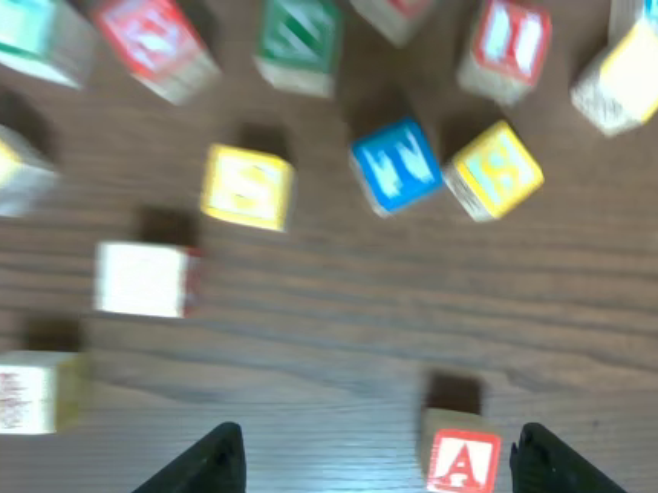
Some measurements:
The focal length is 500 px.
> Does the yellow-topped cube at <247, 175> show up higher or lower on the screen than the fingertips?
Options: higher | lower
higher
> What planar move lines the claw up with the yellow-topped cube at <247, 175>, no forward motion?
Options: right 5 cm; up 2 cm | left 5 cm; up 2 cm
left 5 cm; up 2 cm
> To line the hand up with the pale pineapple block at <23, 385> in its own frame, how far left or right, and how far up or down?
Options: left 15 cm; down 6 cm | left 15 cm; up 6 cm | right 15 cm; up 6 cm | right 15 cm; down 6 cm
left 15 cm; down 6 cm
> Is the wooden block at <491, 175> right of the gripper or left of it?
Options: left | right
right
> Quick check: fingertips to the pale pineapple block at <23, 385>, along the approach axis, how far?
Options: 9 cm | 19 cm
9 cm
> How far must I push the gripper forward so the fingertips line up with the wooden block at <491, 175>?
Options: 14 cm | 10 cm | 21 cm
14 cm
